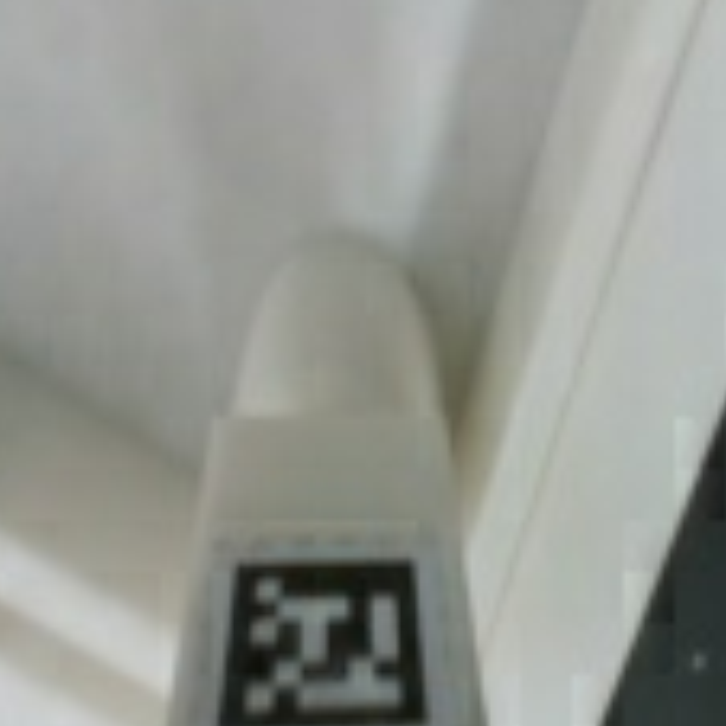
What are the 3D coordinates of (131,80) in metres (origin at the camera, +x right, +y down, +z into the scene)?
(-0.034, -0.023, 0.156)

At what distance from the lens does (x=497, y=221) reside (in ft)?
0.52

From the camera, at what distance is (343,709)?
0.09 m

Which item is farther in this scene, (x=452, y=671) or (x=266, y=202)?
(x=266, y=202)

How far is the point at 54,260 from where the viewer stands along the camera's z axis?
165 mm

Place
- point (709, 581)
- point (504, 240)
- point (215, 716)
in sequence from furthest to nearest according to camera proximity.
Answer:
point (709, 581)
point (504, 240)
point (215, 716)

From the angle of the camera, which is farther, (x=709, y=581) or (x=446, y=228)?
(x=709, y=581)

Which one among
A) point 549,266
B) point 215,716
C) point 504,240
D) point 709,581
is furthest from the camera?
point 709,581

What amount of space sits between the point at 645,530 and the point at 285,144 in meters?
0.06

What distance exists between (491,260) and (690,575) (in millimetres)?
55

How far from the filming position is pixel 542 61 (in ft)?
0.49

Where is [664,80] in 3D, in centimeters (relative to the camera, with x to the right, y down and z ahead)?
(3.8, -2.0, 12.5)

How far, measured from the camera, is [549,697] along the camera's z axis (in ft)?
0.51

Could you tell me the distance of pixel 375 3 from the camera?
150 mm

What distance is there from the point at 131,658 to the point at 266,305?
3.6 cm

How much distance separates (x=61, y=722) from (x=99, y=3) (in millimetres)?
61

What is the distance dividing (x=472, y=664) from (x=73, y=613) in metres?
0.08

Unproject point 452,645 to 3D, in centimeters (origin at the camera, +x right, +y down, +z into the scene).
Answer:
(0.8, 1.4, 9.1)

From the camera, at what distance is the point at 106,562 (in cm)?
15.6

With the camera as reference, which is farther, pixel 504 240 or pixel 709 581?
pixel 709 581

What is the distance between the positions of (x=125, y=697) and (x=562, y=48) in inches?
3.40

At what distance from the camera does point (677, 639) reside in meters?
0.18

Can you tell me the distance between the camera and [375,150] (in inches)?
6.17
